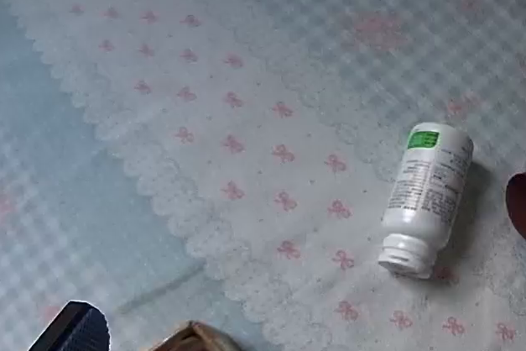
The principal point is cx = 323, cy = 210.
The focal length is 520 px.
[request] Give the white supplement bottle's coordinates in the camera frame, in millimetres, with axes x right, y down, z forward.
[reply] (67, 18, 347)
